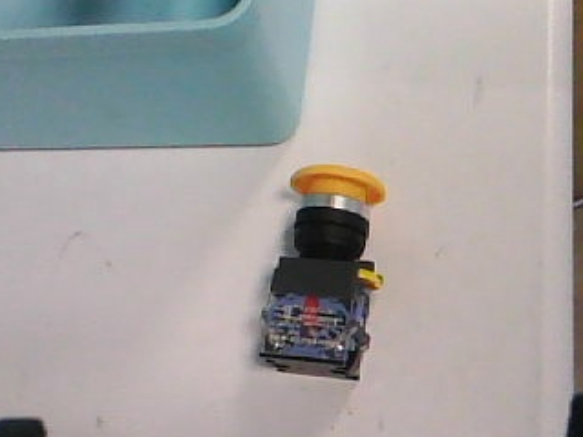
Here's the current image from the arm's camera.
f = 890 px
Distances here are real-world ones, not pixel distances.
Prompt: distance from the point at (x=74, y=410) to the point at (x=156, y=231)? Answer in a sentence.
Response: The distance from the point at (x=74, y=410) to the point at (x=156, y=231) is 82 millimeters.

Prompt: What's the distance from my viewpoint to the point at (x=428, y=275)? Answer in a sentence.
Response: The point at (x=428, y=275) appears at a camera distance of 364 millimeters.

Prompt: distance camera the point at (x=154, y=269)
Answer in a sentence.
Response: From where the picture was taken, the point at (x=154, y=269) is about 396 millimeters away.

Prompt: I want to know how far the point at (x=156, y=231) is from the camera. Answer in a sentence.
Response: In camera coordinates, the point at (x=156, y=231) has a depth of 403 millimeters.

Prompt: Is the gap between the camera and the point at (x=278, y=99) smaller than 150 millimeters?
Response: No.

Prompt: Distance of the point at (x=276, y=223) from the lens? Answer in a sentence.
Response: Seen from the camera, the point at (x=276, y=223) lies at a depth of 390 millimeters.

